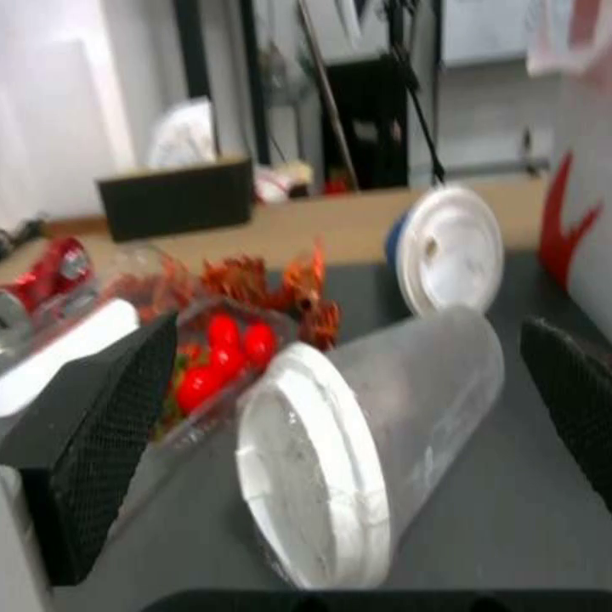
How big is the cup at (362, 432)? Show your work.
True size ≈ 9.1 cm
Opposite edges: (265, 372), (438, 480)
Size in the image = √((438 − 265)² + (480 − 372)²) = 204 px
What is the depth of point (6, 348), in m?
0.365
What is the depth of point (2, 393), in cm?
31.1
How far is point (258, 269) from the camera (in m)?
0.458
